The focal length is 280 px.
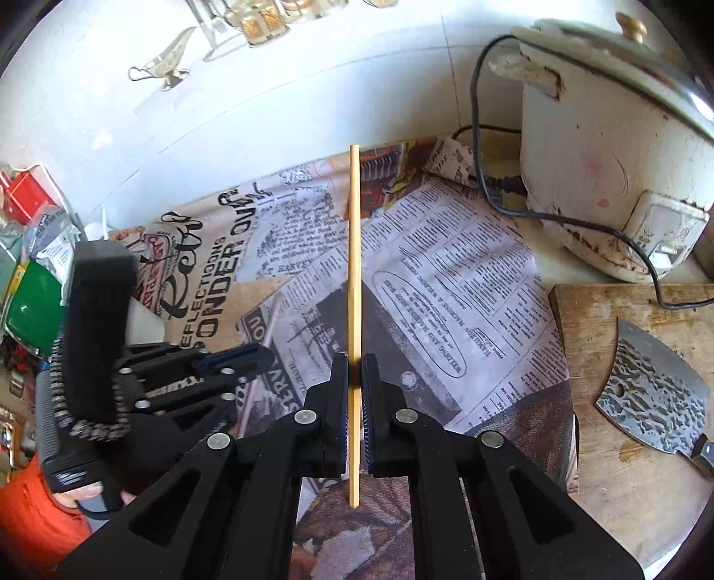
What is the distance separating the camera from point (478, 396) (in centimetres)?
19.0

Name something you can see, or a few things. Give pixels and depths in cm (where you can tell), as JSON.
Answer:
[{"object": "orange sleeve", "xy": [31, 513]}, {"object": "wooden cutting board", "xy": [625, 446]}, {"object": "pale yellow chopstick", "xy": [354, 268], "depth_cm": 13.3}, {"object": "hammered cleaver", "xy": [652, 397]}]

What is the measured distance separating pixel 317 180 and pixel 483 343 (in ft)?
0.970

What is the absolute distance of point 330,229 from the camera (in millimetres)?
339

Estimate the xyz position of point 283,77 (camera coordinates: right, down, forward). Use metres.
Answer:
(-0.081, -0.267, 0.255)

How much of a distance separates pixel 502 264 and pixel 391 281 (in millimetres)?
114

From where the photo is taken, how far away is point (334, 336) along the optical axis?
0.844ft

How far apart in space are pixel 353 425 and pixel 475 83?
29.1cm

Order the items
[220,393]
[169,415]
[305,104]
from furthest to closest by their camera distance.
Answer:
[305,104] > [220,393] > [169,415]

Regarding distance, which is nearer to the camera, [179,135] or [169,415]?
[169,415]

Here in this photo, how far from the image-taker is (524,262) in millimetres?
232

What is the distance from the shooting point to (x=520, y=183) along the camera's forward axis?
24.9cm

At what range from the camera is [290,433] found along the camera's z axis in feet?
0.227

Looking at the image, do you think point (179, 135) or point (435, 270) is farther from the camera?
point (179, 135)

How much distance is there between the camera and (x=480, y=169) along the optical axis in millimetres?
182

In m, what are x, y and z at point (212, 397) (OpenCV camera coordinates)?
(-0.074, 0.056, 0.129)

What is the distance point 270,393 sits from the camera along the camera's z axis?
248 millimetres

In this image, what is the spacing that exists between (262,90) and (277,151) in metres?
0.100
